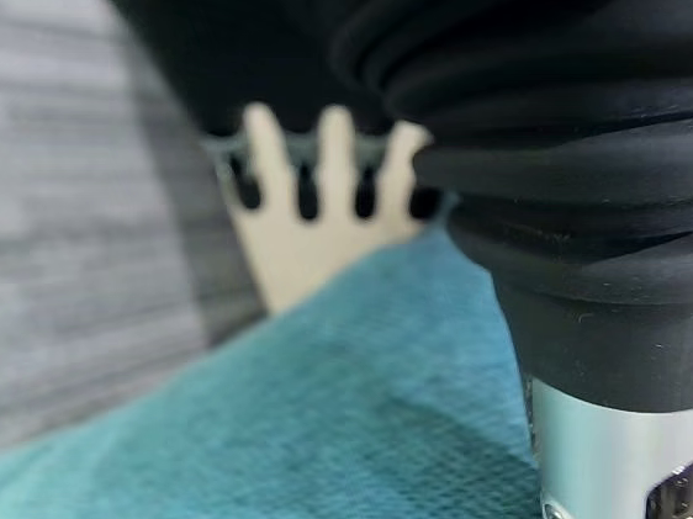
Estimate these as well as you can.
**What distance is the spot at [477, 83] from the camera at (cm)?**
5.7

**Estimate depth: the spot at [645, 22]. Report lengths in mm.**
43

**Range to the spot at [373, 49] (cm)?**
6.6

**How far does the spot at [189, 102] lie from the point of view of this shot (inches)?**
3.9

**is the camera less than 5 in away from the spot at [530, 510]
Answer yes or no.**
yes

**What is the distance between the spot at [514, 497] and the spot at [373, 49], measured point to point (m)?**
0.107

